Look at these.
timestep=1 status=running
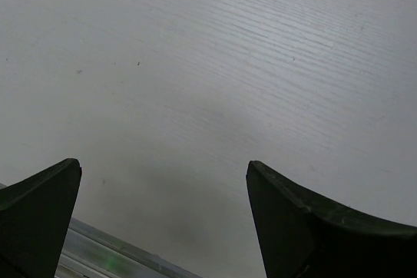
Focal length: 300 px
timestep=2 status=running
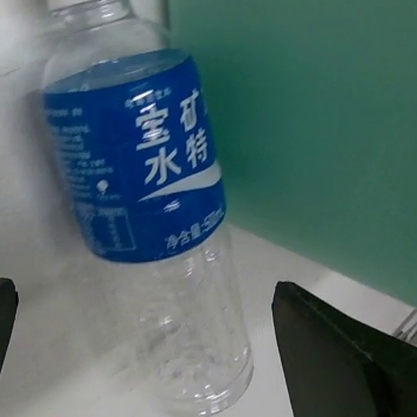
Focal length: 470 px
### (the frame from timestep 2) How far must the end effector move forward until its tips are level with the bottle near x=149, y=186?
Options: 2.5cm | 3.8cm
3.8cm

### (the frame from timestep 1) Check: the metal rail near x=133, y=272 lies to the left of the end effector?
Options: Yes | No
Yes

